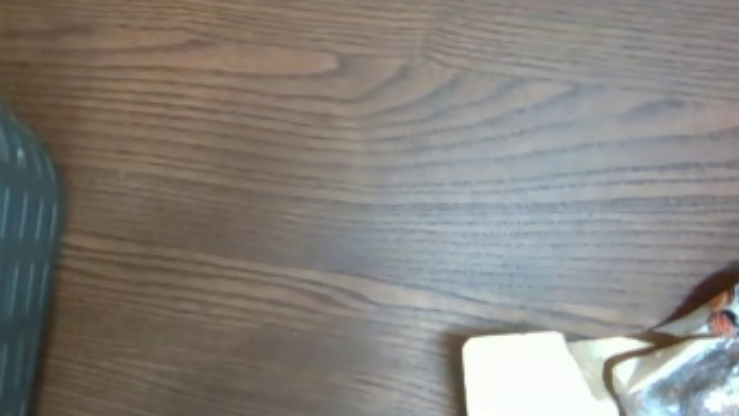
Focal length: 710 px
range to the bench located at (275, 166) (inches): 15.8
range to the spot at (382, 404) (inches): 15.5
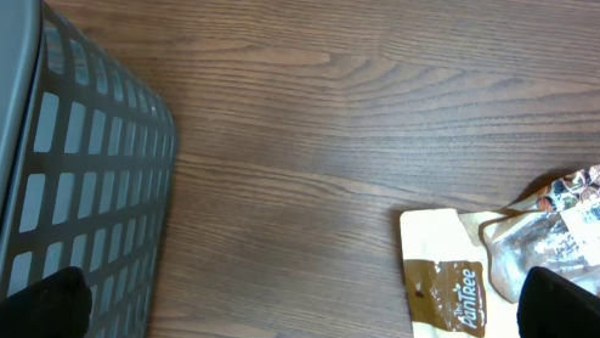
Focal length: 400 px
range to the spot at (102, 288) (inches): 10.2
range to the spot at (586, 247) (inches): 13.5
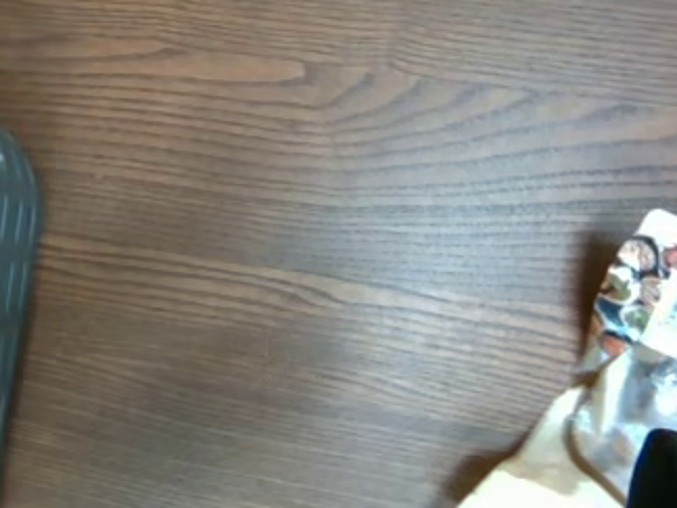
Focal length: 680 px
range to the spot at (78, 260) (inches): 15.4
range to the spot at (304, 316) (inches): 15.7
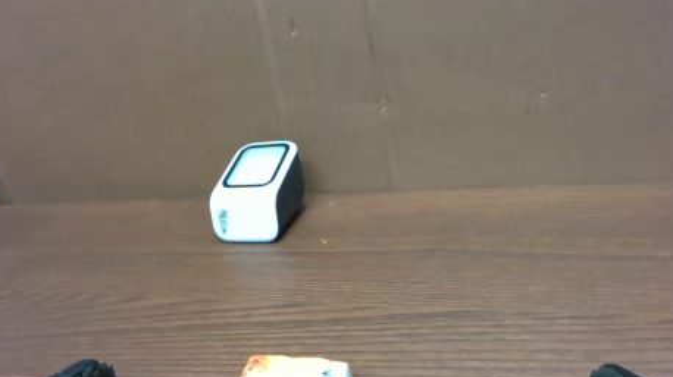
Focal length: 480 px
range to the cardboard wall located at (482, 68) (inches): 22.0
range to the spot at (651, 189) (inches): 20.8
